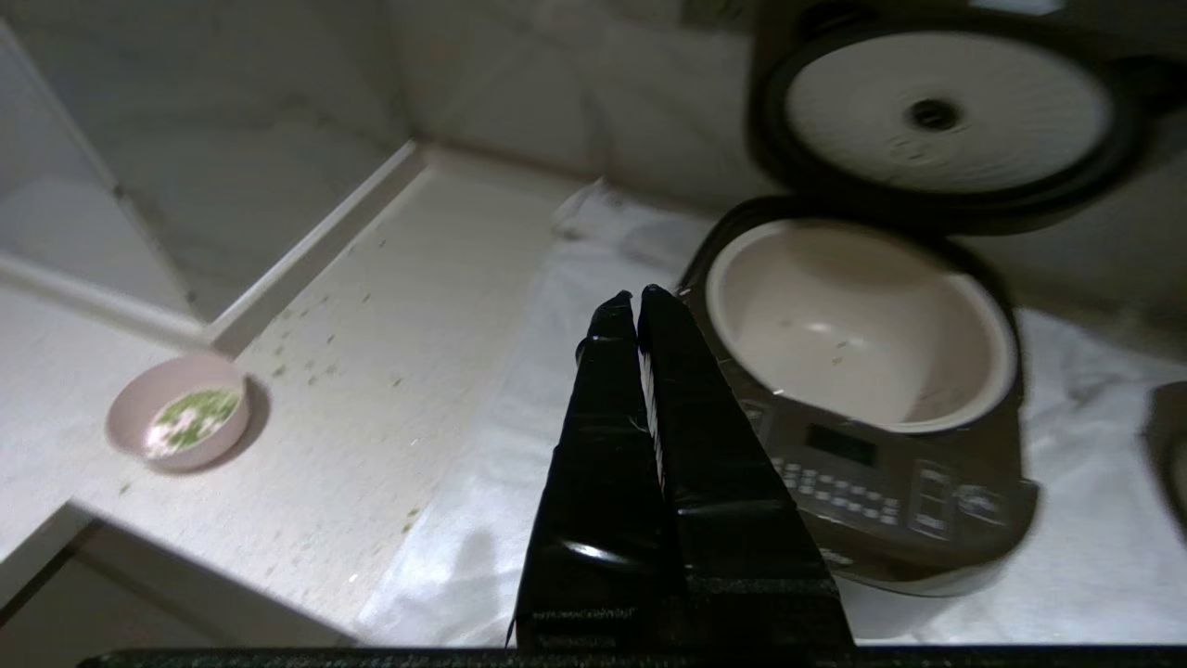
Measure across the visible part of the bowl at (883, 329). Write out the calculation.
Real span ~ 25.1 cm
Edge pixels: (708, 273), (1014, 372)
Span in the image = sqrt((1014 - 708)**2 + (372 - 273)**2) = 322 px
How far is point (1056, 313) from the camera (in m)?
0.70
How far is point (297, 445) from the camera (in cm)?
58.8
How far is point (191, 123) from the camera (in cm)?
55.1
